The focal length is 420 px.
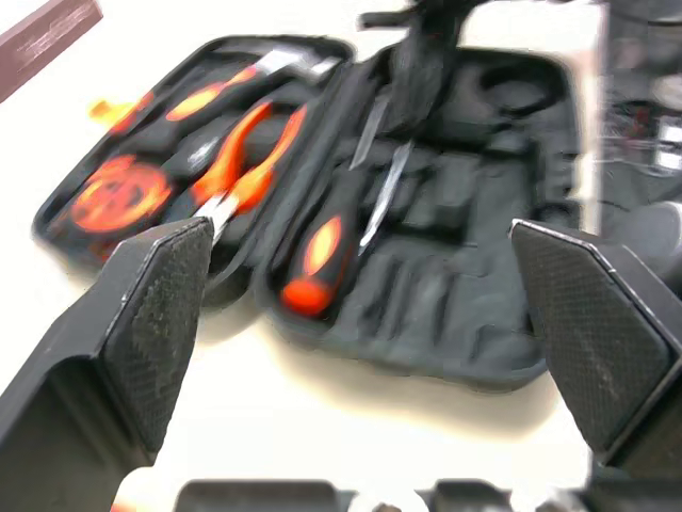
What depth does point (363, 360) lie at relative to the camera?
197mm

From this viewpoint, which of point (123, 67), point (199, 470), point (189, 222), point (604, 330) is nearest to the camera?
point (604, 330)

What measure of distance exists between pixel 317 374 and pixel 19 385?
15.8cm

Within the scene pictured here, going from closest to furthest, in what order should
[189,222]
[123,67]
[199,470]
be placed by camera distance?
[189,222]
[199,470]
[123,67]

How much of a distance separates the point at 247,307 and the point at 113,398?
6.74 inches

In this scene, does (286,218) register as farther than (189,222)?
Yes

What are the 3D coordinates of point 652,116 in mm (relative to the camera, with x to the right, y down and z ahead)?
(217, -96, 289)

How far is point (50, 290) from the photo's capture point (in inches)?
9.87

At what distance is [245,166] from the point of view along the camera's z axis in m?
0.277

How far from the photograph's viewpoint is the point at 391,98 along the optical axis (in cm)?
29.5

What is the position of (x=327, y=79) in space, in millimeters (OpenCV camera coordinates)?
(-10, -135, 323)

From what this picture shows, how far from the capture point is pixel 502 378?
17.8cm

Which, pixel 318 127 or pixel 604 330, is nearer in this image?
pixel 604 330

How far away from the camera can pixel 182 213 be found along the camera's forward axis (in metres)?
0.254

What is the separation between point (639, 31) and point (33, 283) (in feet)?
1.732

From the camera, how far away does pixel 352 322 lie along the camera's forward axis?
202mm

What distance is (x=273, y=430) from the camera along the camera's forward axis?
188mm

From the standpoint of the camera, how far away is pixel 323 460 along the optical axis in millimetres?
178

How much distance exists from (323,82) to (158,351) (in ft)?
0.971

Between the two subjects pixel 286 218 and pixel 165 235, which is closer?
pixel 165 235

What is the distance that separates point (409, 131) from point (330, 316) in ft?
0.465

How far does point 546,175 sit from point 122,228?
0.252m

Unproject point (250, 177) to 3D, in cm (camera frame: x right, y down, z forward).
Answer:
(-5.6, -4.8, 26.1)
